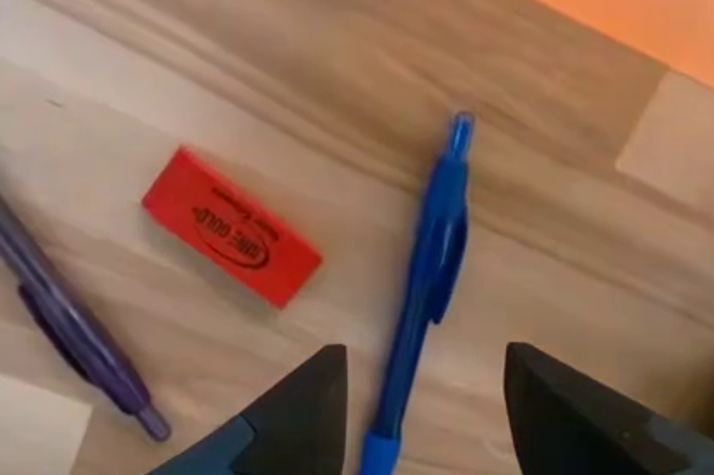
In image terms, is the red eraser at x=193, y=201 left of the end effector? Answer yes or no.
yes

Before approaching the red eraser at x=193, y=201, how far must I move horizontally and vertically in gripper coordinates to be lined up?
Aligning the claw with the red eraser at x=193, y=201 in gripper coordinates takes 6.2cm to the left and 2.1cm up.

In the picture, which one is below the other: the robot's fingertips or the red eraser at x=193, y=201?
In the picture, the robot's fingertips are below the red eraser at x=193, y=201.

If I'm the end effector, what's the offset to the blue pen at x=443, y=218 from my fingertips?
I'd say 0.7cm to the right, 1.5cm up and 5.7cm forward.

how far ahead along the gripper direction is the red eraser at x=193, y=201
Still 5.3cm.

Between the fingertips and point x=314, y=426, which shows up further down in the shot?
In the shot, point x=314, y=426 appears further down.

